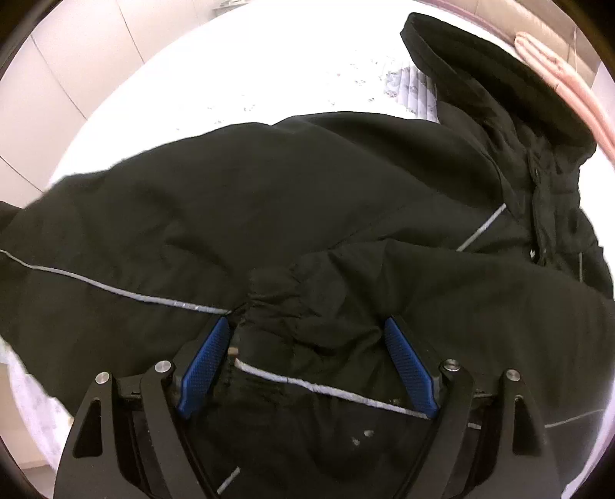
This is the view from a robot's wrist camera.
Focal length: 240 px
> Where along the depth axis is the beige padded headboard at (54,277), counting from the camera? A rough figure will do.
beige padded headboard not found
> Can you tell how far the black jacket at (269,199) is from the camera? A rough figure will do.
12 cm
> So how far away from us is the spot at (223,369) in this picture? A rough figure will do.
9 cm
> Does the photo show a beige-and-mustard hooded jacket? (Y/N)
N
> Estimate depth: the spot at (238,107). A rough figure will do.
19 cm
